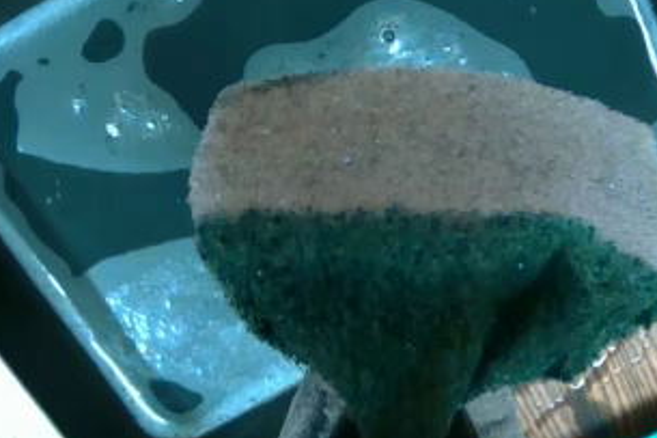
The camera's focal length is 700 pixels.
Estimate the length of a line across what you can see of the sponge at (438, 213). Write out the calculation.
Physical size ~ 4.4 cm
Edge pixels: (341, 72), (550, 375)
Size in the image = sqrt((550 - 341)**2 + (375 - 72)**2) = 368 px
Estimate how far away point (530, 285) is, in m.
0.075
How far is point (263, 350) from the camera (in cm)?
28.2
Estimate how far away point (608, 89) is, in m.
0.270
